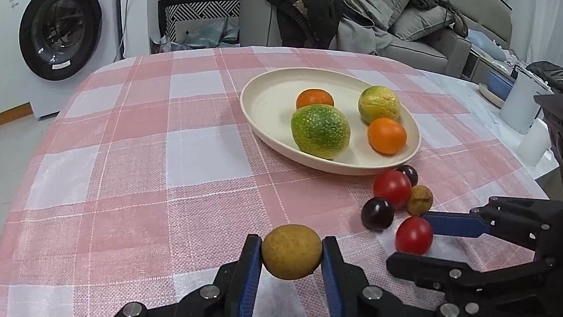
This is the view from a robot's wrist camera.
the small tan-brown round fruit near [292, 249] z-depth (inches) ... 4.2
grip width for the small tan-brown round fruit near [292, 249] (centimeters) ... 2.6
